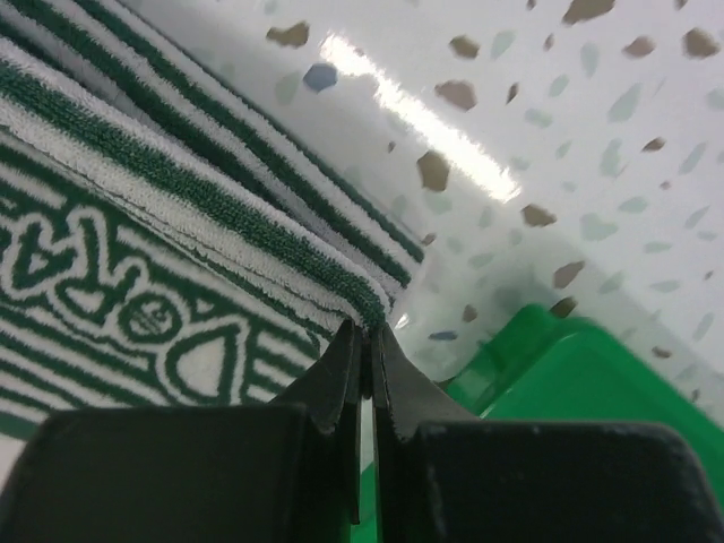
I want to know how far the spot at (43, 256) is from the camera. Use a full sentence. In this image, the depth of the spot at (43, 256) is roughly 22.1 cm.
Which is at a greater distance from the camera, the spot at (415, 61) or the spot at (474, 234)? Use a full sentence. Between the spot at (474, 234) and the spot at (415, 61), the one that lies farther from the camera is the spot at (474, 234).
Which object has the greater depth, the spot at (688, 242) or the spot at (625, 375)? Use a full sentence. Of the spot at (688, 242) and the spot at (625, 375), the one sitting further away is the spot at (688, 242).
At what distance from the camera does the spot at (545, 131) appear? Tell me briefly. The depth at the spot at (545, 131) is 22.2 cm.
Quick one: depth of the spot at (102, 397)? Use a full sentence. The estimated depth of the spot at (102, 397) from the camera is 25.4 cm.
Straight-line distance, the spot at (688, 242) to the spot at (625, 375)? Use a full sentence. The straight-line distance between the spot at (688, 242) and the spot at (625, 375) is 10.1 cm.
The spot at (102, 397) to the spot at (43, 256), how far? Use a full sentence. The distance from the spot at (102, 397) to the spot at (43, 256) is 8.7 cm.
